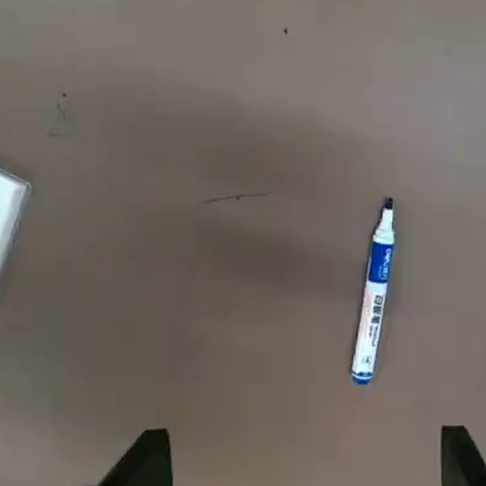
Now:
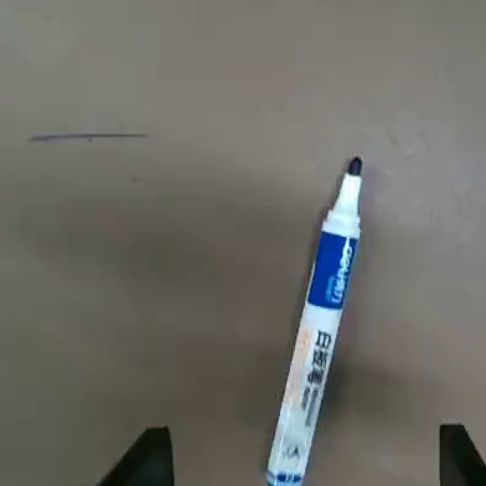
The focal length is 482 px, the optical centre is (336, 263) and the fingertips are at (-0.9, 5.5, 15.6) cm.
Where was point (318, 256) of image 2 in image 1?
[372, 254]
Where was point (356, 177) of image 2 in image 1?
[390, 210]
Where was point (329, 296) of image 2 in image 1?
[380, 276]
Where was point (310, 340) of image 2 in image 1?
[371, 300]
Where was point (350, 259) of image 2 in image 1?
[390, 255]
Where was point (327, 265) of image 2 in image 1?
[378, 260]
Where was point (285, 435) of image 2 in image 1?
[361, 351]
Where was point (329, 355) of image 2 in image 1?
[382, 307]
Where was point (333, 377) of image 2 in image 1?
[385, 317]
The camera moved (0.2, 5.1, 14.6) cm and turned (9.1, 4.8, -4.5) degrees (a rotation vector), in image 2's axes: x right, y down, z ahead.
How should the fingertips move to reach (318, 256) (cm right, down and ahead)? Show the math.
Match in image 1: (372, 254)
Lens distortion: small
Corrected for the turn = (372, 254) rotated by (-9.1, -4.8, 4.5) degrees = (329, 332)
Shift in y = 332 - 256 = 76 px
Pixels from centre = 332 - 263 = 69 px
Depth = (focal length * move down - pixels from centre * move ahead) / shift = (482 * 5.1 - 69 * 14.6) / 76 = (2458.2 - 1007.4) / 76 = 1450.8 / 76 = 19.1 cm
Right of the camera = (x - centre x) * depth / focal length = (318 - 336) * 19.1 / 482 = -0.7 cm
Down from the camera = (y - centre y) * depth / focal length = (256 - 263) * 19.1 / 482 = -0.3 cm
Offset = (right, down, depth) - fingertips = (-0.7, -0.3, 19.1) - (-0.9, 5.5, 15.6) = (0.2, -5.8, 3.5) cm
Between the fingers? no
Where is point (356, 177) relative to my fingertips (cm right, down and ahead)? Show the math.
Match in image 1: (390, 210)
Lens distortion: small
Corrected for the turn = (390, 210) rotated by (-9.1, -4.8, 4.5) degrees = (350, 290)
Shift in y = 290 - 177 = 113 px
Pixels from centre = 290 - 263 = 27 px
Depth = (focal length * move down - pixels from centre * move ahead) / shift = (482 * 5.1 - 27 * 14.6) / 113 = (2458.2 - 394.2) / 113 = 2064 / 113 = 18.3 cm
Right of the camera = (x - centre x) * depth / focal length = (356 - 336) * 18.3 / 482 = 0.8 cm
Down from the camera = (y - centre y) * depth / focal length = (177 - 263) * 18.3 / 482 = -3.3 cm
Offset = (right, down, depth) - fingertips = (0.8, -3.3, 18.3) - (-0.9, 5.5, 15.6) = (1.7, -8.8, 2.7) cm
Between the fingers? no
